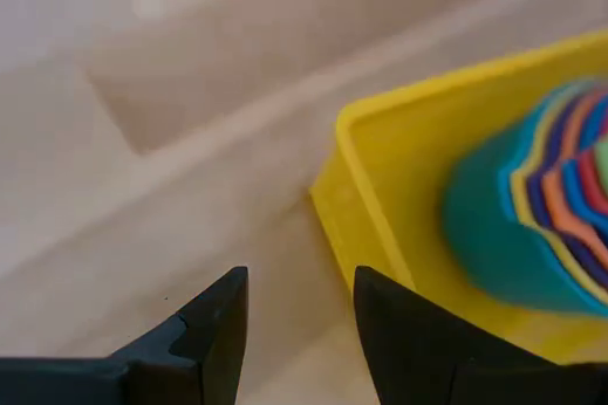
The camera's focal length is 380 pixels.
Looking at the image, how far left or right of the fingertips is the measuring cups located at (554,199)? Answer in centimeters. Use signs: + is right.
+8.1
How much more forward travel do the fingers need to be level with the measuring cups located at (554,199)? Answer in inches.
0.6
